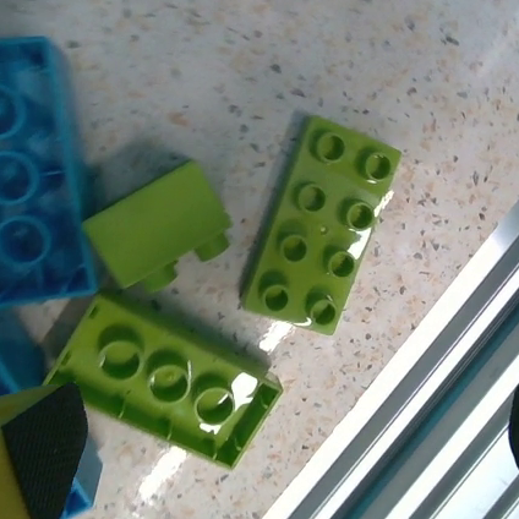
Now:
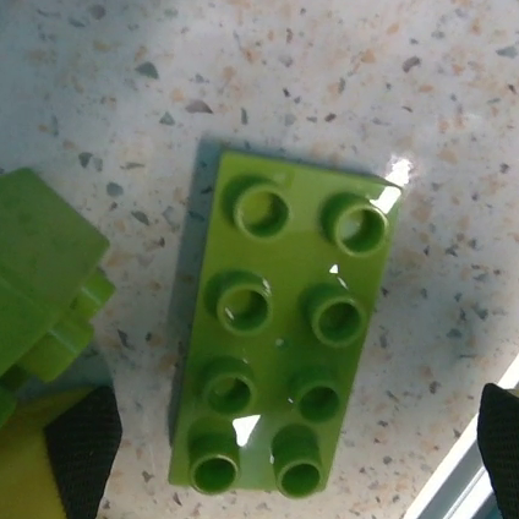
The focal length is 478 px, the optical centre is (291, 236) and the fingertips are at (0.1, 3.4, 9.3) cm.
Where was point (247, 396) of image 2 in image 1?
[304, 252]
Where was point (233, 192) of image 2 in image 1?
[315, 135]
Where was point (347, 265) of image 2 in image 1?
[367, 187]
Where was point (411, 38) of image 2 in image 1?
[413, 78]
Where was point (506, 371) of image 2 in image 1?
[447, 288]
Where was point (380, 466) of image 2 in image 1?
[362, 340]
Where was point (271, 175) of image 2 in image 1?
[335, 130]
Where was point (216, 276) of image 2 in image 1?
[296, 182]
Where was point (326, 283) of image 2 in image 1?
[355, 196]
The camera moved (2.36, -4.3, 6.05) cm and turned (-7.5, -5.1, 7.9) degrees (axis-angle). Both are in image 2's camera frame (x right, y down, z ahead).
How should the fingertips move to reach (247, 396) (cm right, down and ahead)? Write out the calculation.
Same point in image 1: (304, 252)
Lens distortion: small
Corrected for the turn = (304, 252) rotated by (7.5, 5.1, -7.9) degrees = (345, 184)
Shift in y = 184 - 396 = -212 px
Pixels from centre = 184 - 236 = -52 px
Depth = (focal length * move down - pixels from centre * move ahead) / shift = (478 * (-4.3) - (-52) * 6.05) / (-212) = (-2055.4 - (-314.6)) / (-212) = -1740.8 / (-212) = 8.2 cm
Right of the camera = (x - centre x) * depth / focal length = (247 - 291) * 8.2 / 478 = -0.8 cm
Down from the camera = (y - centre y) * depth / focal length = (396 - 236) * 8.2 / 478 = 2.7 cm
Offset = (right, down, depth) - fingertips = (-0.8, 2.7, 8.2) - (0.1, 3.4, 9.3) = (-0.9, -0.7, -1.1) cm
Between the fingers? maybe
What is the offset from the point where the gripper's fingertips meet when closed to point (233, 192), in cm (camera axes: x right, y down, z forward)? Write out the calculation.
Same point in image 1: (315, 135)
Lens distortion: small
Corrected for the turn = (315, 135) rotated by (7.5, 5.1, -7.9) degrees = (340, 61)
Shift in y = 61 - 192 = -131 px
Pixels from centre = 61 - 236 = -175 px
Depth = (focal length * move down - pixels from centre * move ahead) / shift = (478 * (-4.3) - (-175) * 6.05) / (-131) = (-2055.4 - (-1058.75)) / (-131) = -996.65 / (-131) = 7.6 cm
Right of the camera = (x - centre x) * depth / focal length = (233 - 291) * 7.6 / 478 = -0.9 cm
Down from the camera = (y - centre y) * depth / focal length = (192 - 236) * 7.6 / 478 = -0.7 cm
Offset = (right, down, depth) - fingertips = (-0.9, -0.7, 7.6) - (0.1, 3.4, 9.3) = (-1.0, -4.1, -1.7) cm
Between the fingers? no
